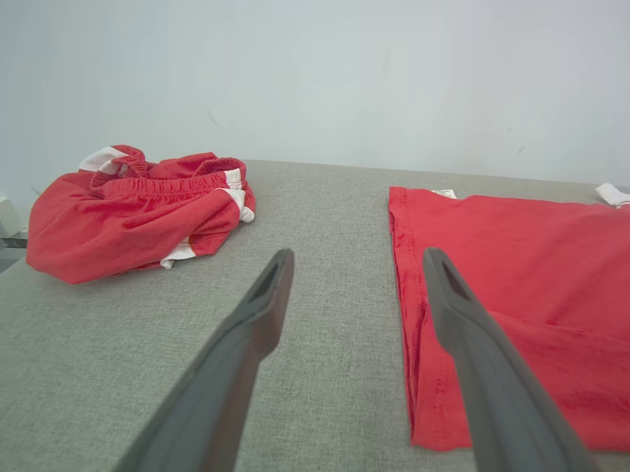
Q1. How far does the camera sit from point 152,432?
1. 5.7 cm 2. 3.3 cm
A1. 1.

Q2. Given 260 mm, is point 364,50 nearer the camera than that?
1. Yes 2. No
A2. 2.

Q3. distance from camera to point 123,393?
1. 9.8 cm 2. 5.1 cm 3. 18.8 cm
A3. 3.

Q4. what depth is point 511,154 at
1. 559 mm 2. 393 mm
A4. 1.

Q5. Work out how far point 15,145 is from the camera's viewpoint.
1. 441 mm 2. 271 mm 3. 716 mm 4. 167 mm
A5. 3.

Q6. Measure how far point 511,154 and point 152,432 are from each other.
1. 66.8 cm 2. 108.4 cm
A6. 1.

